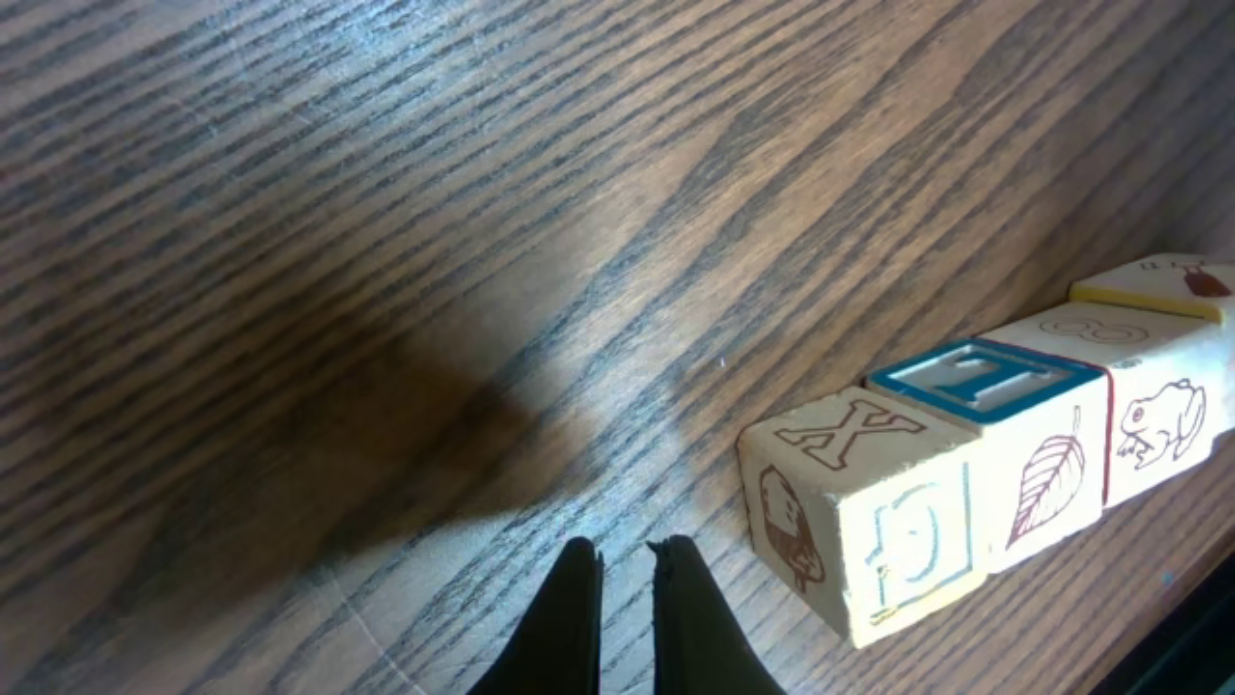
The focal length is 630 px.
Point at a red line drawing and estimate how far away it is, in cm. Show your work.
Location: (786, 528)
Edge pixels: (765, 469), (806, 582)
Apparent size = √((806 - 765)² + (582 - 469)²) = 120 px
Real size ≈ 2.1 cm
Depth = focal length · real size / apparent size = 630 · 2.1 / 120 = 11.0 cm
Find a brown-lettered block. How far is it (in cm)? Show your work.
Location: (859, 464)
Edge pixels: (828, 396), (913, 620)
Apparent size = √((913 - 828)² + (620 - 396)²) = 240 px
Real size ≈ 4.1 cm
Depth = focal length · real size / apparent size = 630 · 4.1 / 240 = 10.8 cm
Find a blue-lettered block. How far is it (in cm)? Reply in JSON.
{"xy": [1027, 396], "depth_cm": 10.7}
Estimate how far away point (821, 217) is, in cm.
11.6
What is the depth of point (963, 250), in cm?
13.0
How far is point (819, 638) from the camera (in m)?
0.142
